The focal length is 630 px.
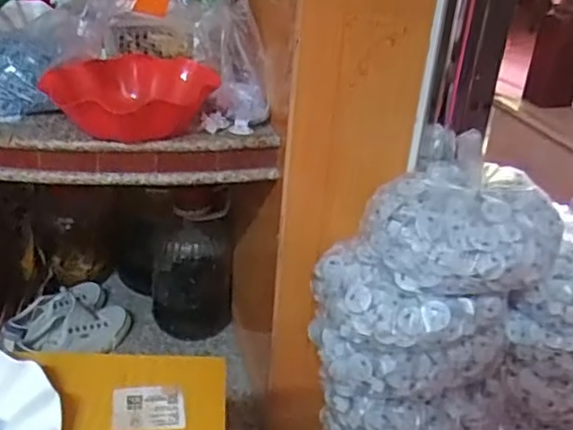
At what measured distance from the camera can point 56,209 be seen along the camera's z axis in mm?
1325

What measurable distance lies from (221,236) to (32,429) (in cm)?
75.3

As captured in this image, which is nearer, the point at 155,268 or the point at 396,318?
the point at 396,318

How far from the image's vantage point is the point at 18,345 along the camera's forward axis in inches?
43.55

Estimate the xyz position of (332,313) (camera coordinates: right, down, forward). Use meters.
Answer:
(0.055, 0.122, 0.794)

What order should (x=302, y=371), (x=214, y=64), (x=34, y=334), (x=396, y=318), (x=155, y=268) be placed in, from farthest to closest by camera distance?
(x=155, y=268) → (x=34, y=334) → (x=302, y=371) → (x=214, y=64) → (x=396, y=318)

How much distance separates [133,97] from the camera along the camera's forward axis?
0.876m

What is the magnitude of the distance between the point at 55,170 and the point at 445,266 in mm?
500

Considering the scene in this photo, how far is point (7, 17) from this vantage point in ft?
3.173

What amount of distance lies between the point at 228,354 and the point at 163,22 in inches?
25.97

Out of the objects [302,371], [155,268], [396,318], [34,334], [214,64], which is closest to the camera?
[396,318]

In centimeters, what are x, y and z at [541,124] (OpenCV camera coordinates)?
(80.1, -28.8, 208.1)

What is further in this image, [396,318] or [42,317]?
[42,317]

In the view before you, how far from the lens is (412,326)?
0.746m

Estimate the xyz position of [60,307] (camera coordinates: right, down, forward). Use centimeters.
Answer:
(-44.2, 18.1, 120.5)

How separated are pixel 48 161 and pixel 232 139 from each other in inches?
9.67

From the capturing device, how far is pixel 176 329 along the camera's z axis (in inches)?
49.35

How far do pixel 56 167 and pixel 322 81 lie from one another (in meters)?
0.366

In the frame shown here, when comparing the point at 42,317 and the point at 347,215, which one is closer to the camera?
the point at 347,215

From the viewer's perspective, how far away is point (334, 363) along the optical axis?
0.821 meters

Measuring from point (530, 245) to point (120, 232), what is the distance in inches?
33.90

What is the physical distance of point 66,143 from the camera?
792 mm

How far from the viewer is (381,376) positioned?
78.9cm
